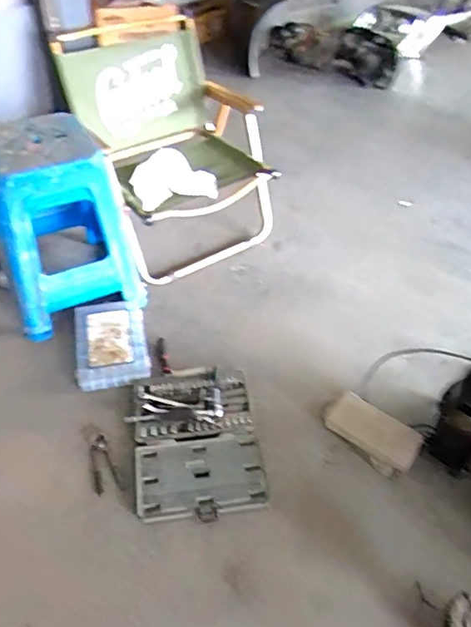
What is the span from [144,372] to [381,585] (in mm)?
756

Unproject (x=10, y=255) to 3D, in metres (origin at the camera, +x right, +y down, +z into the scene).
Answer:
(-0.586, -0.150, 1.286)

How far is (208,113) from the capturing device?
1.85 m

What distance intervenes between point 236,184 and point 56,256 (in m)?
0.69

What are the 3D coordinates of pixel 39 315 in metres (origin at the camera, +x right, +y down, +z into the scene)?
(-0.538, 0.006, 1.356)

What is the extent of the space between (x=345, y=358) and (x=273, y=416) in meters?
0.30

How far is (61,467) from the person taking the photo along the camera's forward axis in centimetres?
115.9

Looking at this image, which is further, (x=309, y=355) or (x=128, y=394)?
(x=309, y=355)

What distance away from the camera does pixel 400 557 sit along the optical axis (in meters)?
1.09

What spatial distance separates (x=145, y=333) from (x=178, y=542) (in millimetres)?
591

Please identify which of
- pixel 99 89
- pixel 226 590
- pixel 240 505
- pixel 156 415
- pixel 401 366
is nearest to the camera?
pixel 226 590

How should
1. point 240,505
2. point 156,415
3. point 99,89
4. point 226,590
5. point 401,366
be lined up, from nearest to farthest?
point 226,590, point 240,505, point 156,415, point 401,366, point 99,89

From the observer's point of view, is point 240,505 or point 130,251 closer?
point 240,505

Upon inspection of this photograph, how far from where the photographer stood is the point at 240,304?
5.280 ft

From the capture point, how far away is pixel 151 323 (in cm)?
149.6

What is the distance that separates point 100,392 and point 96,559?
0.43 metres

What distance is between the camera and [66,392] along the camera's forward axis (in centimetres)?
133.8

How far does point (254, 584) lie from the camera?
1.00m

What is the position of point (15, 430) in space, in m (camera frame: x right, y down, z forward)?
(-0.562, 0.298, 1.256)

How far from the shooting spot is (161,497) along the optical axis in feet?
3.59

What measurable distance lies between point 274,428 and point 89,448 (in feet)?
1.53

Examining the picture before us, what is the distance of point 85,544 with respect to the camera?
1.04 m

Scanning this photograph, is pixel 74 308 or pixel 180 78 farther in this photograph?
pixel 180 78
